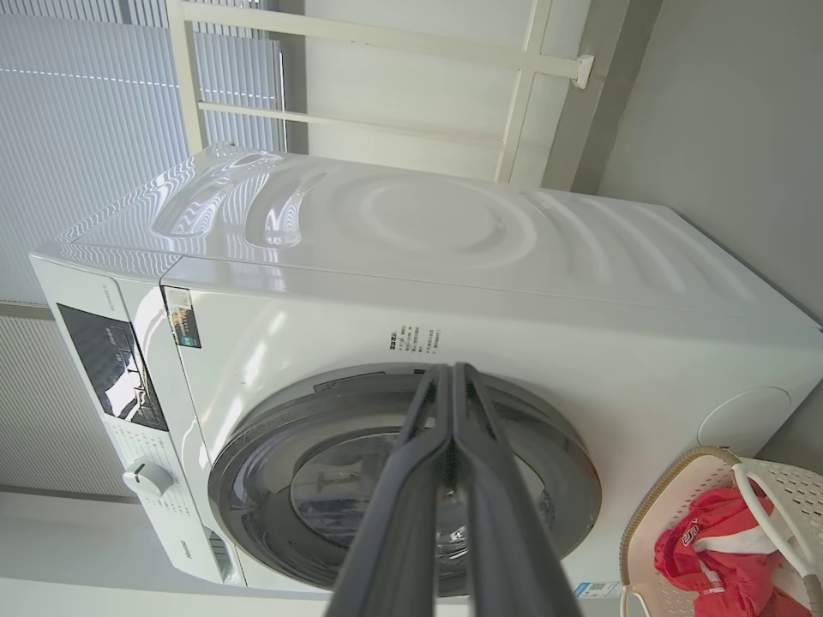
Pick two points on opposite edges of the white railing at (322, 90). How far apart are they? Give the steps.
True span ≈ 91.2 cm
Edge pixels: (179, 90), (530, 90)
Apparent span = 530 − 179 = 351 px
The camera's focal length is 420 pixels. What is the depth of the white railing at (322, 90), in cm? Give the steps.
Depth = focal length × true span ÷ apparent span = 420 × 91.2 ÷ 351 = 109.1 cm
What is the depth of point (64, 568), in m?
2.07
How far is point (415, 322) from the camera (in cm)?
40.9
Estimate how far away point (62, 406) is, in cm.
192.3
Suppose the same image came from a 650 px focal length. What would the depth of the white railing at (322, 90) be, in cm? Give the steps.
Depth = focal length × true span ÷ apparent span = 650 × 91.2 ÷ 351 = 168.9 cm
